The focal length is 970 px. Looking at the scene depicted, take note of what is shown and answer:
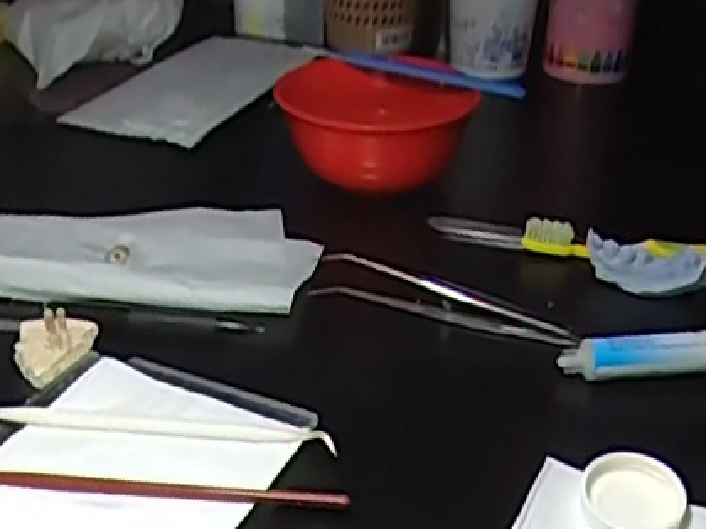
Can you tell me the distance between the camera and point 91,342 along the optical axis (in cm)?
39.8

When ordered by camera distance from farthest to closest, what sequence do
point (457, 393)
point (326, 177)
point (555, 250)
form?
point (326, 177)
point (555, 250)
point (457, 393)

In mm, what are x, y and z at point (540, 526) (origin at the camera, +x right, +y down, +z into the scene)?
(60, 84, 307)

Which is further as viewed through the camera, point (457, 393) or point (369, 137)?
point (369, 137)

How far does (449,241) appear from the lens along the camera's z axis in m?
0.491

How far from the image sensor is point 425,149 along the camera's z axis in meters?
0.479

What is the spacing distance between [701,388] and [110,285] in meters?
0.251

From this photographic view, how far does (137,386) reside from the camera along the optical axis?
0.369m

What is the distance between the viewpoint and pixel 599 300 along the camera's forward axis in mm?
456

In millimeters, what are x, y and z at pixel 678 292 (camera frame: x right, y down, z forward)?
(148, 13, 437)

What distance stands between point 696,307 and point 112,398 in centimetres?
26.6

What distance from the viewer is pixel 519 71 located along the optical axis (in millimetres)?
712

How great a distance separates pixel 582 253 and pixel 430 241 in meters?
0.078

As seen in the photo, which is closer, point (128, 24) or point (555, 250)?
point (555, 250)

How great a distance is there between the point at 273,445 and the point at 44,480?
0.252ft

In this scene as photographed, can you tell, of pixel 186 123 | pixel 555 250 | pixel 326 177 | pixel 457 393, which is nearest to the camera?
pixel 457 393

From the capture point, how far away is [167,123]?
1.910 ft

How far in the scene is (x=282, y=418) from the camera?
355mm

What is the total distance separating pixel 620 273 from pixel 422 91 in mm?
181

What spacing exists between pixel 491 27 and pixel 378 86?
0.519 feet

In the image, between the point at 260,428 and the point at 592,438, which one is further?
the point at 592,438

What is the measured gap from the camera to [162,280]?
0.423m

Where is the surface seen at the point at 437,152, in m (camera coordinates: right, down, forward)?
(0.042, -0.056, 0.485)
